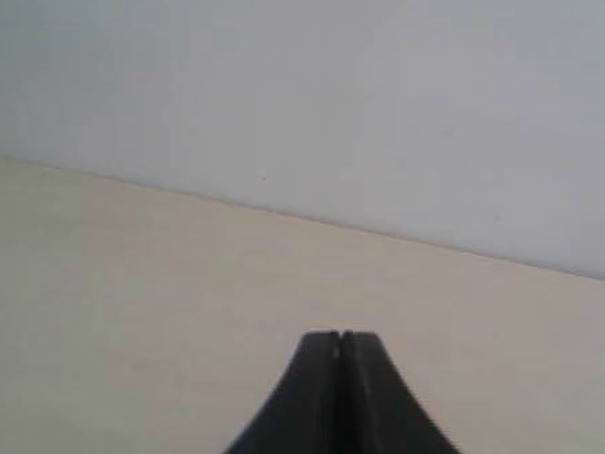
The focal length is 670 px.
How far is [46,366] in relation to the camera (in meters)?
0.435

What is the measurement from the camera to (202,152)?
68.9 cm

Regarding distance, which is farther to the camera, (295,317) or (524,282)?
(524,282)

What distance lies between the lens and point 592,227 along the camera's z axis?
0.702m

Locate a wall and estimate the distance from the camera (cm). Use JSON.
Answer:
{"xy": [383, 60], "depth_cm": 62.6}

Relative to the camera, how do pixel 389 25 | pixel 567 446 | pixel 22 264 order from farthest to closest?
pixel 389 25 → pixel 22 264 → pixel 567 446

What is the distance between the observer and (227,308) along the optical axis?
0.531 metres

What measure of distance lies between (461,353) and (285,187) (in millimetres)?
264

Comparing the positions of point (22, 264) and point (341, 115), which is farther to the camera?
point (341, 115)

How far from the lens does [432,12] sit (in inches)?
23.63

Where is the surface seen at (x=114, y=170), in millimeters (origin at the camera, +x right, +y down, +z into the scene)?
(-194, -59, 705)

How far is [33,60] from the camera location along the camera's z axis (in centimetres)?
65.2

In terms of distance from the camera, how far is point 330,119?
66.1cm

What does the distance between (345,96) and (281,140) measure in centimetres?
8.0

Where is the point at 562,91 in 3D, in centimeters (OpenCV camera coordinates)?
(25.0, -13.1, 62.9)

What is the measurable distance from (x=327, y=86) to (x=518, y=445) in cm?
36.4

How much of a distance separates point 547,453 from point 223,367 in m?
0.226

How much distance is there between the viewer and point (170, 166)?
69.9 cm
